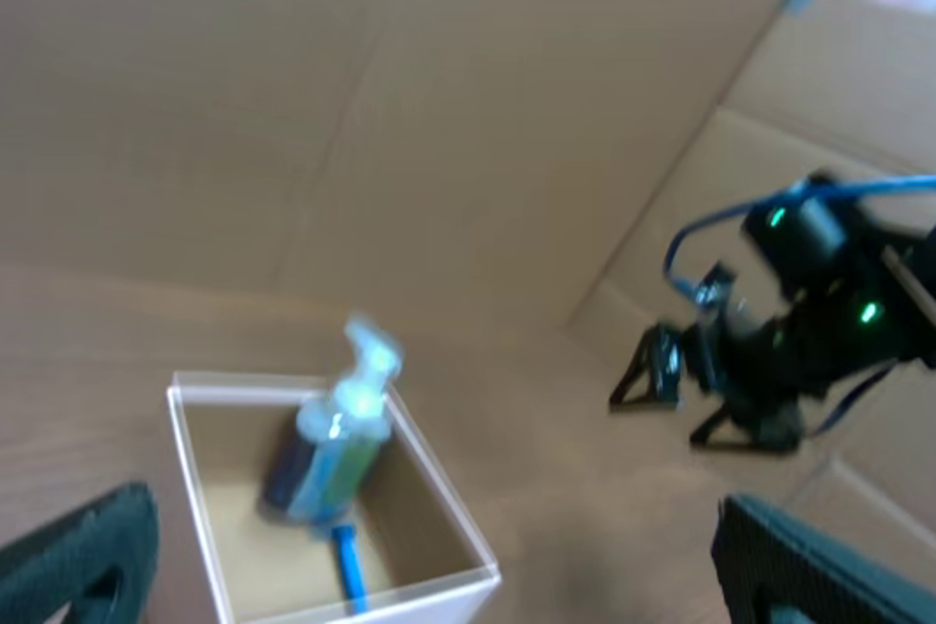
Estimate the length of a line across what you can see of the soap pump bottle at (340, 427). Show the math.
True size ≈ 7.1 cm
Opposite edges: (301, 406), (379, 449)
Apparent size = √((379 − 301)² + (449 − 406)²) = 89 px
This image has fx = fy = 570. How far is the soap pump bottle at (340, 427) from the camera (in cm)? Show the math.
Depth = focal length × true size ÷ apparent size = 570 × 7.1 ÷ 89 = 45.5 cm
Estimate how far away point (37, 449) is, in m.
0.42
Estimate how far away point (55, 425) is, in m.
0.44
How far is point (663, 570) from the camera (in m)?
0.65
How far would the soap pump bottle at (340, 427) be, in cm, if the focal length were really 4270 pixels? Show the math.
Depth = focal length × true size ÷ apparent size = 4270 × 7.1 ÷ 89 = 340.6 cm
